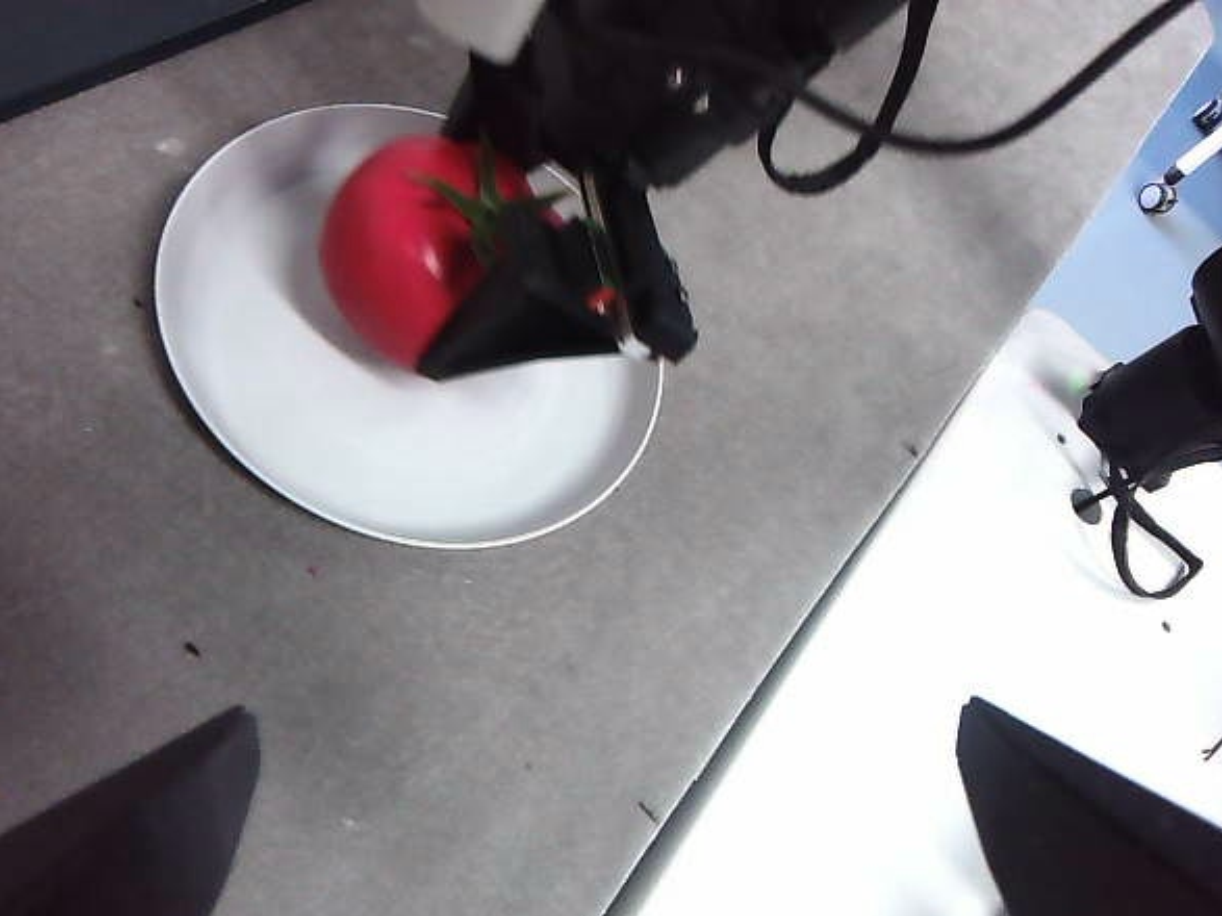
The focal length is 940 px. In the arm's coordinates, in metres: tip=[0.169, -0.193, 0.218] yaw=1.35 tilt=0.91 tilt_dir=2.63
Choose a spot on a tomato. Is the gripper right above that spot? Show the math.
Tomato: at (392, 240)
Going straight down, the gripper lands at: (390, 895)
Error right in the picture ≈ -0.030 m
Error up in the picture ≈ 0.186 m
Picture right, in the arm's axes = (cos(yaw), sin(yaw)) = (cos(1.35), sin(1.35)) = (0.219, 0.976)
Picture up, in the arm's axes = (-sin(yaw), cos(yaw)) = (-0.976, 0.219)
Move = error right × picture right + error up × picture up = -0.030 × (0.219, 0.976) + 0.186 × (-0.976, 0.219) = (-0.188, 0.011) m
Goal = tip + move = (0.169, -0.193) + (-0.188, 0.011) = (-0.019, -0.182) m
Distance to move = √((-0.188)² + 0.011²) = 0.188 m
Lined up (within 0.02 m)? 0.188 ≥ 0.02, so no
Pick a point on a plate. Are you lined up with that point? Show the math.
Plate: at (388, 471)
Going straight down, the gripper lands at: (390, 895)
Error right in the picture ≈ -0.019 m
Error up in the picture ≈ 0.137 m
Picture right, in the arm's axes = (cos(yaw), sin(yaw)) = (cos(1.35), sin(1.35)) = (0.219, 0.976)
Picture up, in the arm's axes = (-sin(yaw), cos(yaw)) = (-0.976, 0.219)
Move = error right × picture right + error up × picture up = -0.019 × (0.219, 0.976) + 0.137 × (-0.976, 0.219) = (-0.138, 0.011) m
Goal = tip + move = (0.169, -0.193) + (-0.138, 0.011) = (0.031, -0.182) m
Distance to move = √((-0.138)² + 0.011²) = 0.138 m
Lined up (within 0.02 m)? 0.138 ≥ 0.02, so no
